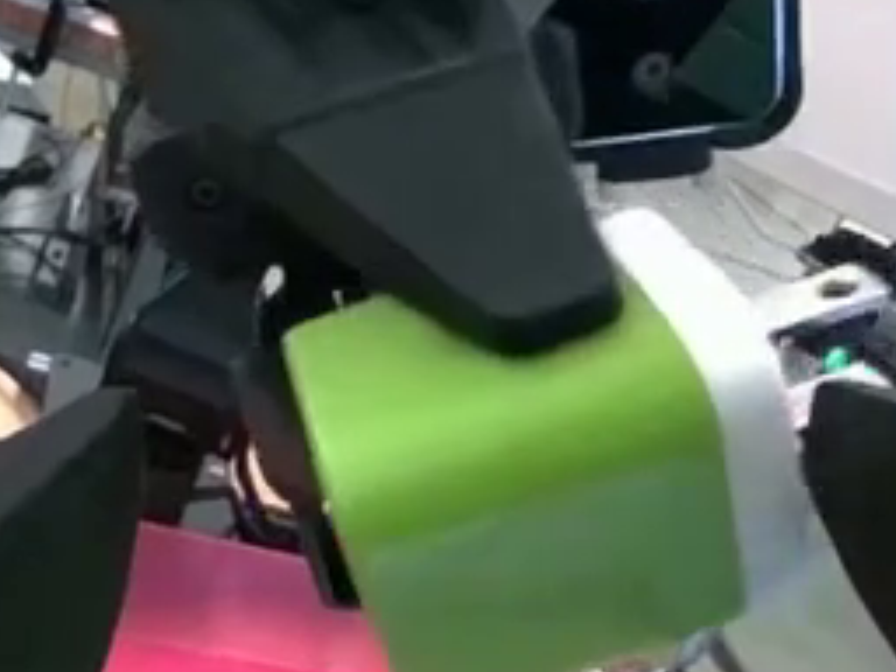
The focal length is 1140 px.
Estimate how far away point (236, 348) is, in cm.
60.6
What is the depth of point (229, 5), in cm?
13.6
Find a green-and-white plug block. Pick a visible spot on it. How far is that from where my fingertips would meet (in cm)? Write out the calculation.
Where the fingertips would meet: at (492, 435), depth ≈ 10.9 cm
Green-and-white plug block: at (565, 488), depth ≈ 9.0 cm
Ahead = object depth − fingertip depth = 9.0 − 10.9 = -1.9 cm
Right of the fingertips ≈ 0.4 cm
Down from the fingertips ≈ 0.1 cm
Straight-line distance = √(ahead² + right² + down²) = √((-1.9)² + 0.4² + 0.1²) = 1.9 cm
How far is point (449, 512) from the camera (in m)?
0.091
